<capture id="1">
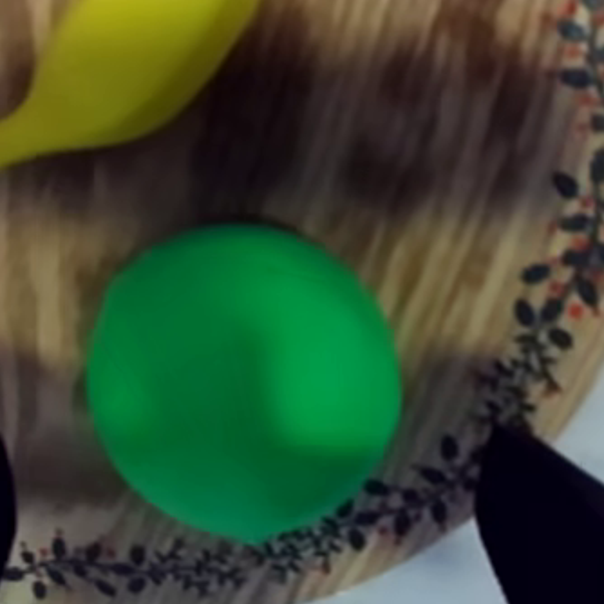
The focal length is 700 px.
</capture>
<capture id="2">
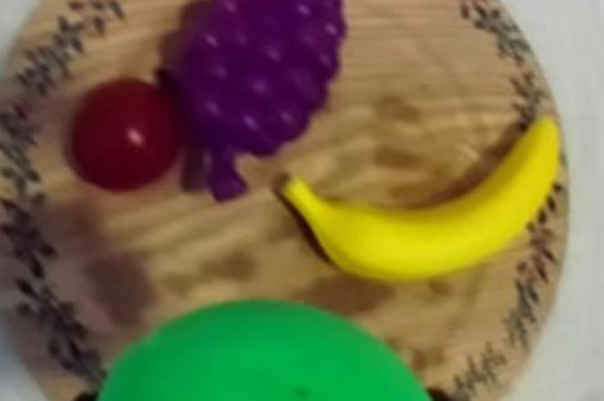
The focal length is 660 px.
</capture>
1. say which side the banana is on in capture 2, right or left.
right
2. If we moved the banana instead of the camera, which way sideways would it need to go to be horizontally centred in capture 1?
right
